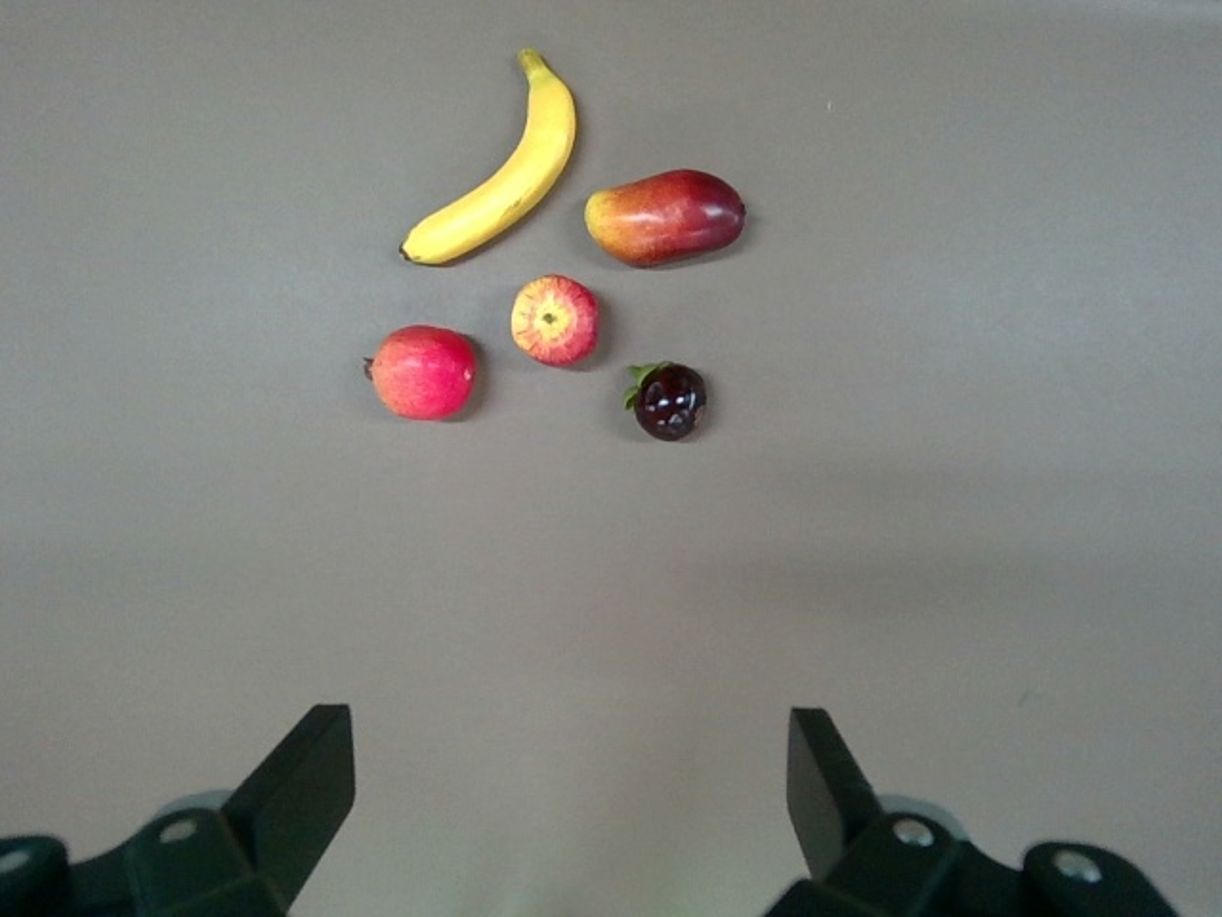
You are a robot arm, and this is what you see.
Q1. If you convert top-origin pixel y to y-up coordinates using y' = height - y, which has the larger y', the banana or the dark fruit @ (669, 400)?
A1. the banana

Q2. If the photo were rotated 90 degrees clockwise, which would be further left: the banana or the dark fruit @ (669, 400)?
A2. the dark fruit

